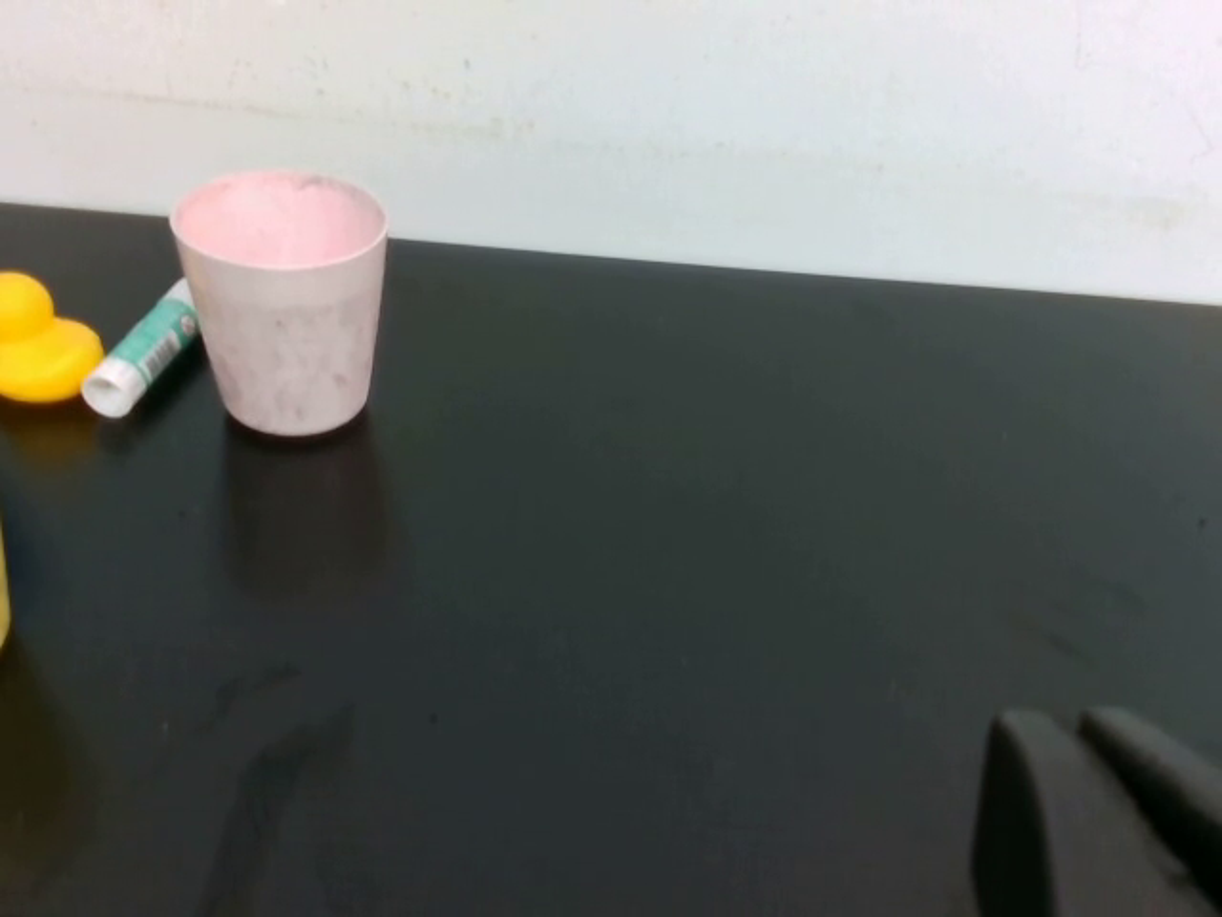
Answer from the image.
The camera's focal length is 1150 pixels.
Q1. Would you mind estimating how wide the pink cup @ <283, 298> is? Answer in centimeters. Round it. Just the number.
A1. 7

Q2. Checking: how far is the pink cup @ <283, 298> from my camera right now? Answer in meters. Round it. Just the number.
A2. 0.43

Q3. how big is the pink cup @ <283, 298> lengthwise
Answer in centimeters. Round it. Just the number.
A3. 11

